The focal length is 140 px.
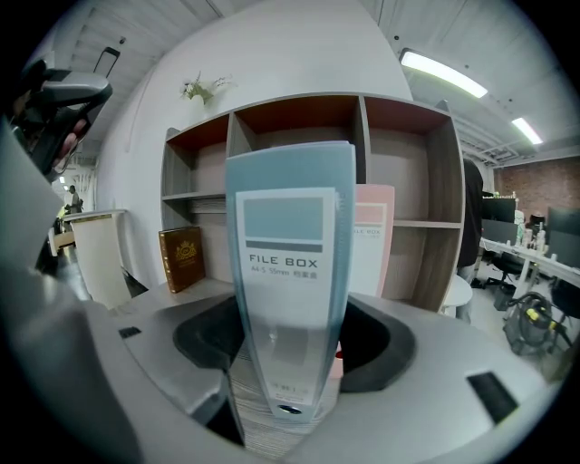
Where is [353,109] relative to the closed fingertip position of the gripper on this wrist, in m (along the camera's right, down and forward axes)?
(0.148, -0.332, 0.143)

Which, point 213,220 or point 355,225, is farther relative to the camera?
point 213,220

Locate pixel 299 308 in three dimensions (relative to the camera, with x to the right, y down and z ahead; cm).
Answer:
(0.2, 3.7, 5.7)

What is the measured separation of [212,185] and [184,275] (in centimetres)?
34.4

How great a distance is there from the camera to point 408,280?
0.349 m

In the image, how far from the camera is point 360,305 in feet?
0.197

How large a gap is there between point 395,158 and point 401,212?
0.158m

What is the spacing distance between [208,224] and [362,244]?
521 mm

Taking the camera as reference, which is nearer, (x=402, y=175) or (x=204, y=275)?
(x=402, y=175)

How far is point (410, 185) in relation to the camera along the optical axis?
316mm

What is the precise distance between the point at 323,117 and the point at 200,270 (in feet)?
2.225

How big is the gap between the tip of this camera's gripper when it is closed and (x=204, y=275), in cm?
56.2

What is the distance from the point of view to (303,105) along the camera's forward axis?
25.7cm

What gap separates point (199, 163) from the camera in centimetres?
44.8

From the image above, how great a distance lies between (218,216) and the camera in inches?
18.00

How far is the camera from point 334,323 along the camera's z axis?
5.5 centimetres

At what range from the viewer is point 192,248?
17.39 inches

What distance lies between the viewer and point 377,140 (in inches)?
12.56

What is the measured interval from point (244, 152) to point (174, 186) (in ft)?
1.005

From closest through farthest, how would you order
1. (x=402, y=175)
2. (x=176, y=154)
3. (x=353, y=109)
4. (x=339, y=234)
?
1. (x=339, y=234)
2. (x=353, y=109)
3. (x=402, y=175)
4. (x=176, y=154)

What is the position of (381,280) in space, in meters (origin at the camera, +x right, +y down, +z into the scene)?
(0.097, 0.060, 0.131)

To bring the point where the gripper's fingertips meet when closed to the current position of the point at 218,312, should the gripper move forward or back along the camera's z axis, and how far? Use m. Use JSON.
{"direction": "back", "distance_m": 0.049}

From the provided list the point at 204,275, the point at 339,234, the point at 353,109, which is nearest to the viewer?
the point at 339,234

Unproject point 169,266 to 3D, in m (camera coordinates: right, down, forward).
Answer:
(-0.408, 0.132, 0.348)

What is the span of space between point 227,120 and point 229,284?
546 mm

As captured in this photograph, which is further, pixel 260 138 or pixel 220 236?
pixel 220 236

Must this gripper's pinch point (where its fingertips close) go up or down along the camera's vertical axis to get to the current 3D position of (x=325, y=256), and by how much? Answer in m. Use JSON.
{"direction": "up", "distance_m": 0.042}
